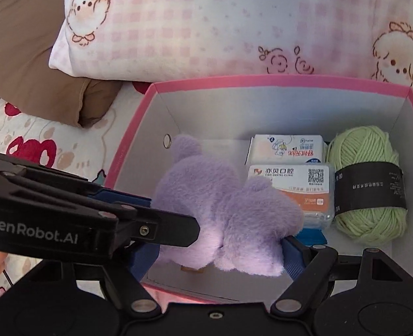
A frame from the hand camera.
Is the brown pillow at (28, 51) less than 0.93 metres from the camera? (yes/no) Yes
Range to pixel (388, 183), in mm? Approximately 166 millimetres
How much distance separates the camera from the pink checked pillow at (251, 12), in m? Approximately 0.268 metres
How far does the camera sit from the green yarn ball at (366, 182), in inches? Approximately 6.9 inches
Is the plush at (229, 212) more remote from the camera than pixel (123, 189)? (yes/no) No
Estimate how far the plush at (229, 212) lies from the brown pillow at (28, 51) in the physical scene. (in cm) Approximately 58.1 centimetres
